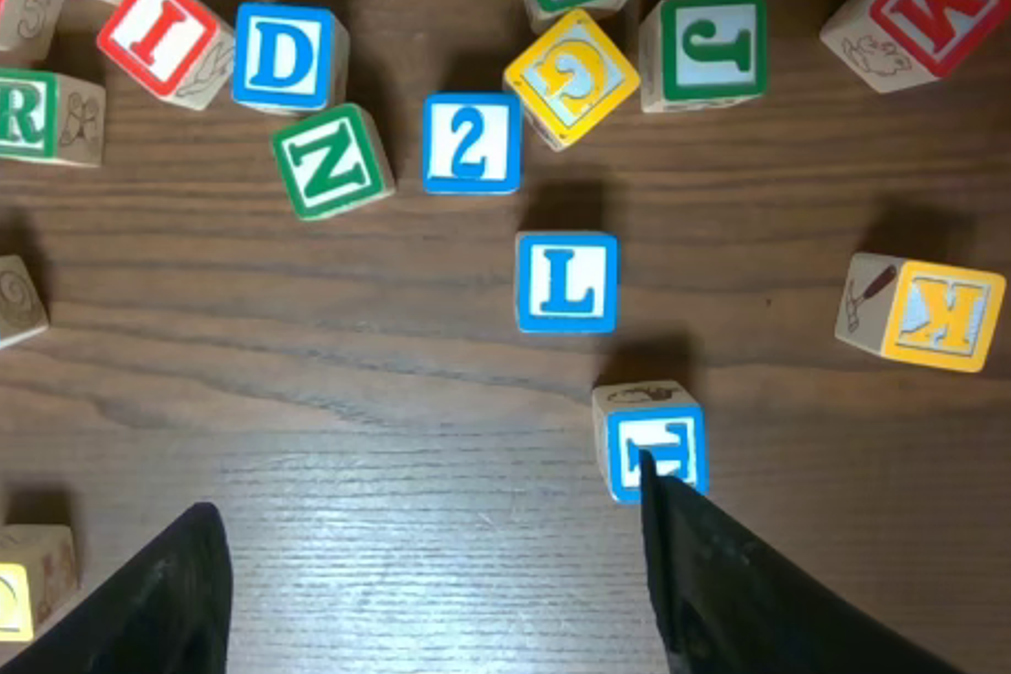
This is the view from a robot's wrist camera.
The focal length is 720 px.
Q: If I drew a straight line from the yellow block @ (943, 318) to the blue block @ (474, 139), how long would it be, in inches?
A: approx 5.9 in
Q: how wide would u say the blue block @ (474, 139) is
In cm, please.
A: Roughly 3.0 cm.
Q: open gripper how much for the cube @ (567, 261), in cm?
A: About 3.1 cm.
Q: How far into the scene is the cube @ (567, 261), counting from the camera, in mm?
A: Roughly 219 mm from the viewpoint.
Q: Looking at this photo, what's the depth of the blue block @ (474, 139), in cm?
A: Its depth is about 21.7 cm.
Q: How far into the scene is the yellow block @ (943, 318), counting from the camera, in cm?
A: 21.1 cm, roughly.
